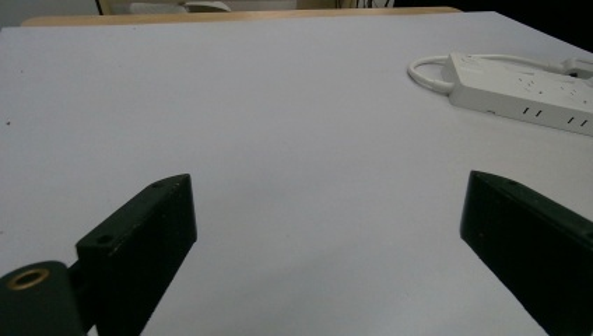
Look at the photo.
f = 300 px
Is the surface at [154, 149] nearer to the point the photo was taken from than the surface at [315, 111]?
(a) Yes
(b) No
(a) Yes
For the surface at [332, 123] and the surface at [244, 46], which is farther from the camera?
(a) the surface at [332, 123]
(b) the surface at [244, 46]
(b) the surface at [244, 46]
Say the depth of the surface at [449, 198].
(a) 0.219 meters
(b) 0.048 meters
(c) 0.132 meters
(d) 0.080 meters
(a) 0.219 meters
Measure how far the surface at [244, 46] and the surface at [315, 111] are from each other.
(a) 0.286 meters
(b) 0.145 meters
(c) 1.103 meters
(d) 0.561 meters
(b) 0.145 meters
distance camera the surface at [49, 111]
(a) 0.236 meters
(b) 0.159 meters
(a) 0.236 meters
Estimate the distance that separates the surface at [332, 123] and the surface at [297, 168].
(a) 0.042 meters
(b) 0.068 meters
(b) 0.068 meters
